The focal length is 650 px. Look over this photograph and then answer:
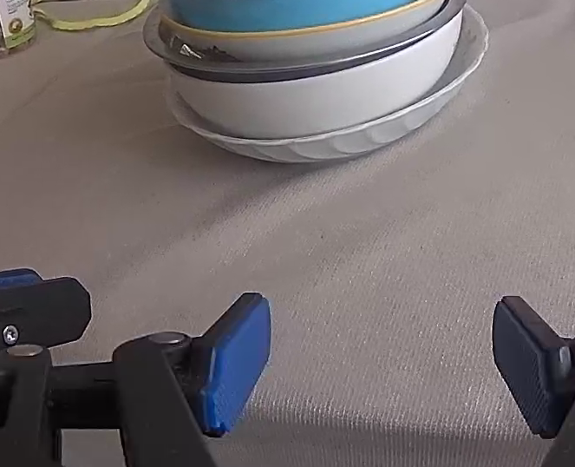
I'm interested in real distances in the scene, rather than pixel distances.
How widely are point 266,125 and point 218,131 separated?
0.03 m

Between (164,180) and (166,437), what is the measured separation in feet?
0.96

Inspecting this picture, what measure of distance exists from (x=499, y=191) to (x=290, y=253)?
99 mm

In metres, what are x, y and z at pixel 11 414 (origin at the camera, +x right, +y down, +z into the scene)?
(-0.036, 0.024, 0.077)

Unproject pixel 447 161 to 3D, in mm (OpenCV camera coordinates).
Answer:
(78, -35, 309)

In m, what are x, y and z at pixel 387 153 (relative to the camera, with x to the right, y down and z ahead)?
(0.051, -0.041, 0.325)

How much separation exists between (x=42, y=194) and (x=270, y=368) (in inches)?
8.35

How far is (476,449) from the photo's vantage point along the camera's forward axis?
19.2cm

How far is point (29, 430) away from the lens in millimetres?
73

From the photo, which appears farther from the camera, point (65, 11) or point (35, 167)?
point (65, 11)

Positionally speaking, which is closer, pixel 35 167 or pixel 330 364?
pixel 330 364

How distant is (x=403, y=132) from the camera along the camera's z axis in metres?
0.33

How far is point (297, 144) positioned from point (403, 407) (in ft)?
0.49

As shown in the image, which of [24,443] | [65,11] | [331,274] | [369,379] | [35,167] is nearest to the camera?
[24,443]

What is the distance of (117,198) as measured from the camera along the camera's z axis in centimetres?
35.2

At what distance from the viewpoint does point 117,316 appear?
0.28 m

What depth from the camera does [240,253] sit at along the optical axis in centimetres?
29.2

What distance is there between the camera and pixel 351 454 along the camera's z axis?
0.666 ft

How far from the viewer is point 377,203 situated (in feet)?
0.97

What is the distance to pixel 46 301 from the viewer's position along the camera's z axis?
150 mm

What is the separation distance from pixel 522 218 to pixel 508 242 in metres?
0.02

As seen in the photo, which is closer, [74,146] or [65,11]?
[74,146]

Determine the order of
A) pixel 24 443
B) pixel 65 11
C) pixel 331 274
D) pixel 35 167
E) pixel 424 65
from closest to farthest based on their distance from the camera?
pixel 24 443
pixel 331 274
pixel 424 65
pixel 35 167
pixel 65 11
